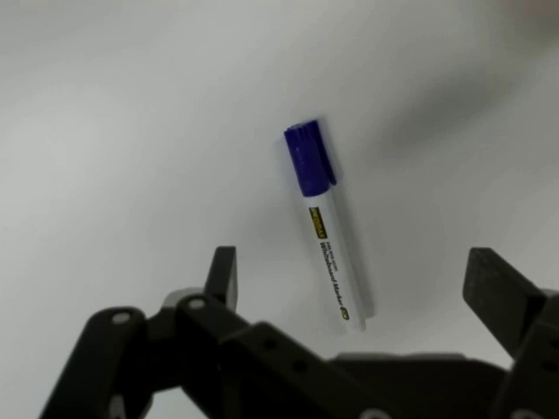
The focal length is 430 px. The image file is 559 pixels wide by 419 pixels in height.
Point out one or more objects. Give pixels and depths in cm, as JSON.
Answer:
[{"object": "marker", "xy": [326, 244], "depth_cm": 24.2}]

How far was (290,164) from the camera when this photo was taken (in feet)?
0.792

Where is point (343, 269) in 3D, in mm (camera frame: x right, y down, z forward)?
(37, 35, 247)

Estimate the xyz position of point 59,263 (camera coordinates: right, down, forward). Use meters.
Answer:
(-0.141, 0.035, 0.272)

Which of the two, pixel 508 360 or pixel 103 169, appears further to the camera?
pixel 508 360

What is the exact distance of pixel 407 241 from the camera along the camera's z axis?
254 millimetres

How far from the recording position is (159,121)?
0.237 meters

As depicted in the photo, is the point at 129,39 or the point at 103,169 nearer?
the point at 129,39

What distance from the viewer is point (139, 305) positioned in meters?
0.280

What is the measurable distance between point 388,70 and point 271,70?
0.061m

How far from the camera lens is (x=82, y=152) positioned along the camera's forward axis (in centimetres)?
24.5

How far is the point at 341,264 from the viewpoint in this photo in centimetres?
24.6

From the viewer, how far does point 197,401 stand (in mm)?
112

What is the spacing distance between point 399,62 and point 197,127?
11.3 centimetres

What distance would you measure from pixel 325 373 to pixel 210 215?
0.596 feet

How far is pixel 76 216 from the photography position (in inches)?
10.23

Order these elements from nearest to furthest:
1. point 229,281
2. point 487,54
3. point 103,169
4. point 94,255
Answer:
1. point 229,281
2. point 487,54
3. point 103,169
4. point 94,255

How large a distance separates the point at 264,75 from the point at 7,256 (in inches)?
7.89
